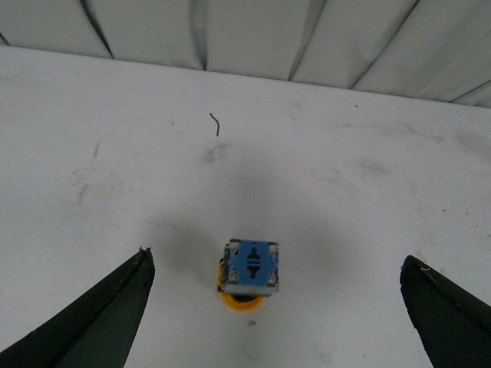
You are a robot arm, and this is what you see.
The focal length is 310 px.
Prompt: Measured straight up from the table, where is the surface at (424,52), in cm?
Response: 8.0

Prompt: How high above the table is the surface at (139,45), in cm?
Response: 3.3

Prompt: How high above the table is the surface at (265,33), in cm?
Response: 7.2

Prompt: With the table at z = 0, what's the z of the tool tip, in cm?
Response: 16.1

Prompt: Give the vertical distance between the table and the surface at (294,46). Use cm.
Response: 6.0

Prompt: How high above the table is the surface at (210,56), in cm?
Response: 2.8

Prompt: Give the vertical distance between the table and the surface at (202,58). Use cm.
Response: 2.4

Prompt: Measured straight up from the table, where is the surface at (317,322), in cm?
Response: 0.0

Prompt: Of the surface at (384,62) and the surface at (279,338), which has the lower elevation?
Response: surface at (279,338)

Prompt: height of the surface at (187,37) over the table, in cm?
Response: 5.2

